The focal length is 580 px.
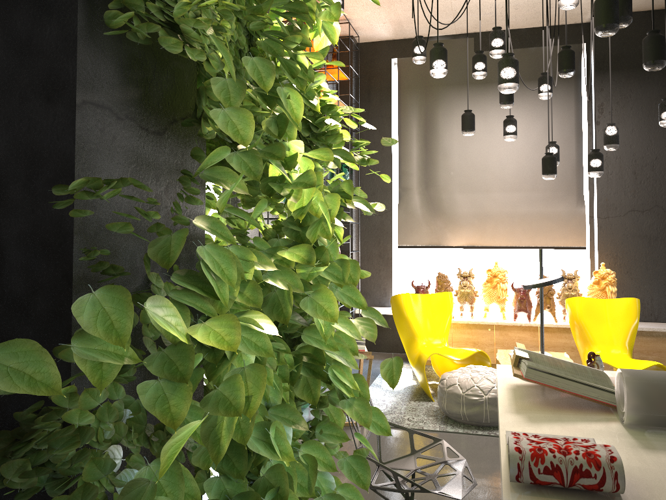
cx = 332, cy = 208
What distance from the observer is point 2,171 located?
1.05m

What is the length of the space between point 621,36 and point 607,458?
6081 millimetres

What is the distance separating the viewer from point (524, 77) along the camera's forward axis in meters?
6.87

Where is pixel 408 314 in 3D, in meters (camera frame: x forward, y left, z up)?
(5.68, -0.75, -1.05)

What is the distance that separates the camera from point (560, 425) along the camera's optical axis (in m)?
2.03

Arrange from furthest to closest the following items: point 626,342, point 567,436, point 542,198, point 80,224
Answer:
point 542,198
point 626,342
point 567,436
point 80,224

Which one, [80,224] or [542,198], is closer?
[80,224]

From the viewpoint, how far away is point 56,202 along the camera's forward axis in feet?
3.02

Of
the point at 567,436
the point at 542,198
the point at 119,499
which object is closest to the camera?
the point at 119,499

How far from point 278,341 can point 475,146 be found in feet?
20.4

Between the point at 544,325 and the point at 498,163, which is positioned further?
the point at 498,163

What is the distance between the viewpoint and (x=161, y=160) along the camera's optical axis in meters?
1.28

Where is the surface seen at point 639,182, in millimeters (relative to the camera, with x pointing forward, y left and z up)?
(6297, -3357, 281)

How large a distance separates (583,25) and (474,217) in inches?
101

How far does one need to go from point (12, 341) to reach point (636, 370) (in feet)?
6.85

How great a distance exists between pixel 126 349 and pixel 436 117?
265 inches

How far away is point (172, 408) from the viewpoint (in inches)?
26.2

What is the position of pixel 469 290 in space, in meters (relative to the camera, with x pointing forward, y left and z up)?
(6.30, -1.49, -0.90)

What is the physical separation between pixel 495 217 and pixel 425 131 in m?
1.35

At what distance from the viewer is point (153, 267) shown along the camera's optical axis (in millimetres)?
1241

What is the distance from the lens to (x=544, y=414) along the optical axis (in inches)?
84.8

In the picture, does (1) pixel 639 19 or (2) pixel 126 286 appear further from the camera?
(1) pixel 639 19

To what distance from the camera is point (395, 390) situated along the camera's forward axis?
5432 millimetres
